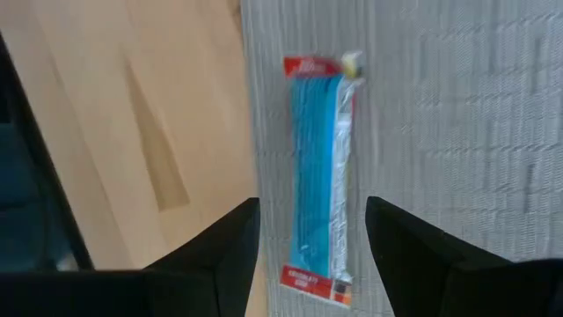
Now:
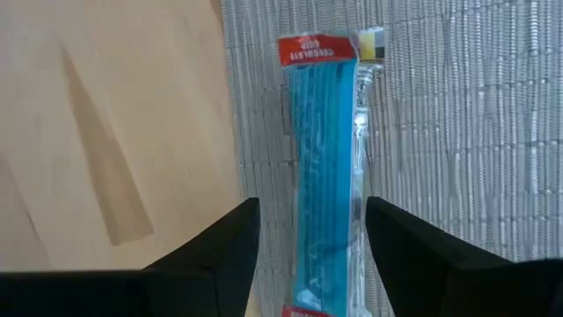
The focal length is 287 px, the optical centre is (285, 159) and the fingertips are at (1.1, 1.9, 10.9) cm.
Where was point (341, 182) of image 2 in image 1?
[324, 172]
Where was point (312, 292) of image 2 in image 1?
[303, 256]
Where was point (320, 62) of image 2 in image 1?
[314, 77]
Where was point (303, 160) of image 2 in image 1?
[297, 153]
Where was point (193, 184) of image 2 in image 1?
[220, 166]
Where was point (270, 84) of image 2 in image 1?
[278, 88]
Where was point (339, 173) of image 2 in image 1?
[323, 164]
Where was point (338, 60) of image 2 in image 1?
[326, 76]
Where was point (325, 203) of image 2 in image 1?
[313, 188]
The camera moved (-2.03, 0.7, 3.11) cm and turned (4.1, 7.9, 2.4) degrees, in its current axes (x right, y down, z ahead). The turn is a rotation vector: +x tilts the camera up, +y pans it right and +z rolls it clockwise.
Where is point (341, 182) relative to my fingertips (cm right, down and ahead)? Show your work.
Match in image 1: (324, 172)
Lens distortion: small
Corrected for the turn = (324, 172) rotated by (-4.1, -7.9, -2.4) degrees = (285, 192)
Shift in x = 285 - 341 = -56 px
Pixels from centre = 285 - 285 = 0 px
Depth = (focal length * move right - pixels from centre * move ahead) / shift = (287 * (-2.03) - 0 * 3.11) / (-56) = (-582.61 - 0) / (-56) = -582.61 / (-56) = 10.4 cm
Right of the camera = (x - centre x) * depth / focal length = (341 - 285) * 10.4 / 287 = 2.0 cm
Down from the camera = (y - centre y) * depth / focal length = (182 - 159) * 10.4 / 287 = 0.8 cm
From the fingertips = (right, down, depth) - fingertips = (2.0, 0.8, 10.4) - (1.1, 1.9, 10.9) = (0.9, -1.1, -0.5) cm
Between the fingers? maybe
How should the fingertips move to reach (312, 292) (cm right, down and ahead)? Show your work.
Match in image 1: (303, 256)
Lens distortion: small
Corrected for the turn = (303, 256) rotated by (-4.1, -7.9, -2.4) degrees = (268, 279)
Shift in x = 268 - 312 = -44 px
Pixels from centre = 268 - 285 = -17 px
Depth = (focal length * move right - pixels from centre * move ahead) / shift = (287 * (-2.03) - (-17) * 3.11) / (-44) = (-582.61 - (-52.87)) / (-44) = -529.74 / (-44) = 12.0 cm
Right of the camera = (x - centre x) * depth / focal length = (312 - 285) * 12.0 / 287 = 1.1 cm
Down from the camera = (y - centre y) * depth / focal length = (292 - 159) * 12.0 / 287 = 5.6 cm
From the fingertips = (right, down, depth) - fingertips = (1.1, 5.6, 12.0) - (1.1, 1.9, 10.9) = (0.0, 3.7, 1.1) cm
Between the fingers? no
